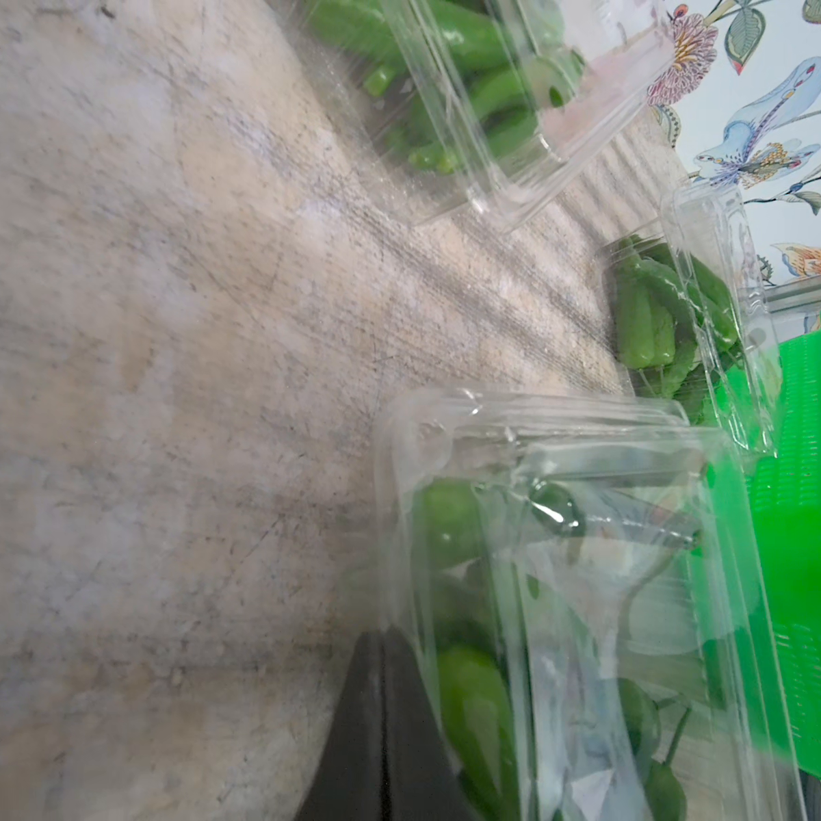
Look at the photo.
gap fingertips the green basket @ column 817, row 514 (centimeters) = 31.2
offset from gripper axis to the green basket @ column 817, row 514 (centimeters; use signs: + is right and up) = 25.6, -9.2
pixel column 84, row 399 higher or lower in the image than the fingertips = higher
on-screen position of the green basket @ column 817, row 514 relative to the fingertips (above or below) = above
